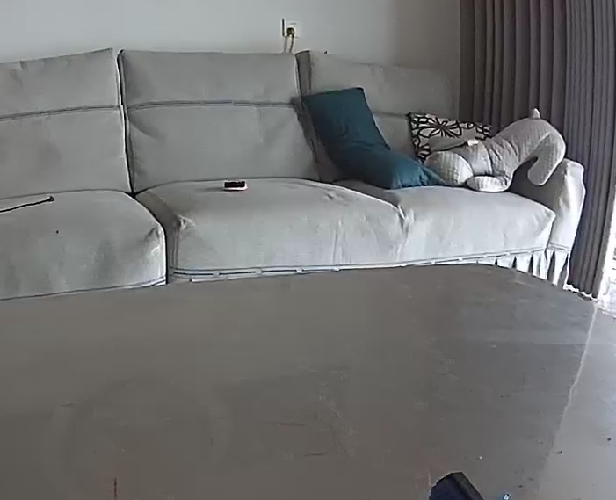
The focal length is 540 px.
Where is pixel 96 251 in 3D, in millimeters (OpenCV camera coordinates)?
(-506, -4, 1233)

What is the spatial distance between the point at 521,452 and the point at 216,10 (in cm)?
211.3

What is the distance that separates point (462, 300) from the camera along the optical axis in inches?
31.08

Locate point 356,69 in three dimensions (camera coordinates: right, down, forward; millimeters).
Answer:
(226, -772, 2228)

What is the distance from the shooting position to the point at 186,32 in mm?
2055

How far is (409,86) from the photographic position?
2.381m

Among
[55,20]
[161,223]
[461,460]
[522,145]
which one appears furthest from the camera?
[522,145]

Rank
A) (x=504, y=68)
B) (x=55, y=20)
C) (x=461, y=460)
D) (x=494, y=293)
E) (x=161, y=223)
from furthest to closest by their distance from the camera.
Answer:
(x=504, y=68) > (x=55, y=20) > (x=161, y=223) > (x=494, y=293) > (x=461, y=460)

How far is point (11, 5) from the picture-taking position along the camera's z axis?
5.613 ft

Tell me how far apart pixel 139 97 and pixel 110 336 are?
1.447m

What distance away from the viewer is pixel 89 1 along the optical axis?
6.055 ft

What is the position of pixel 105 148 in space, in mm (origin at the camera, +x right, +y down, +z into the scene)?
(-675, -365, 1734)

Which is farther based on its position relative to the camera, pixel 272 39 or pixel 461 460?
pixel 272 39

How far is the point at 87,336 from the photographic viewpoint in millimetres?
586

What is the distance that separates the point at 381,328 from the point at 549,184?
5.315 feet

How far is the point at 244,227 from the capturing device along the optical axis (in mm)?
1402

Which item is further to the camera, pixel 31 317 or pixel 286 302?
pixel 286 302

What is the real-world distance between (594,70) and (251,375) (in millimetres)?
2184

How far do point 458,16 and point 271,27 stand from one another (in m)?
1.097

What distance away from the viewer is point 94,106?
68.39 inches

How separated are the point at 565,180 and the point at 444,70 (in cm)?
100.4

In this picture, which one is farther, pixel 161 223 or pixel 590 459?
pixel 161 223

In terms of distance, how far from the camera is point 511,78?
2.422 meters
